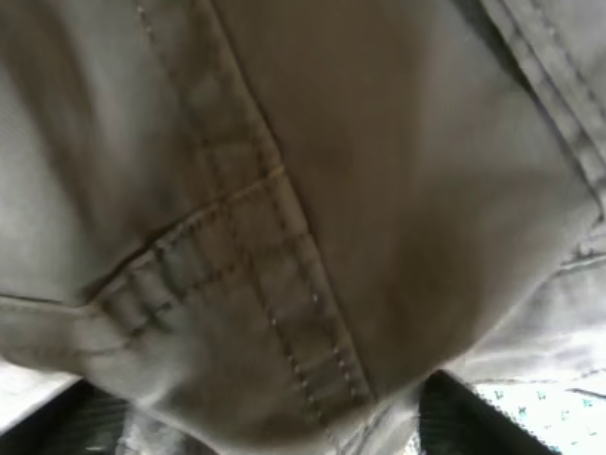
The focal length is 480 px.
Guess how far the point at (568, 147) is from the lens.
about 7.9 cm
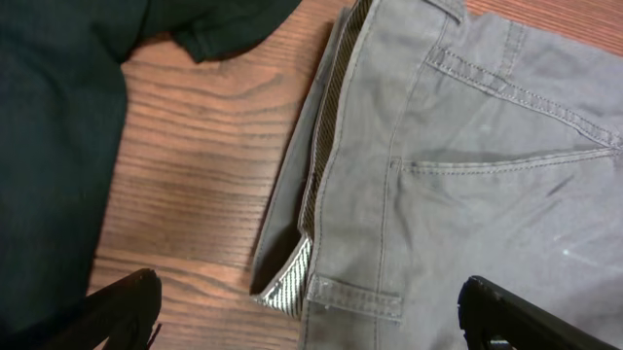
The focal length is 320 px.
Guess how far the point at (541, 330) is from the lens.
about 6.3 cm
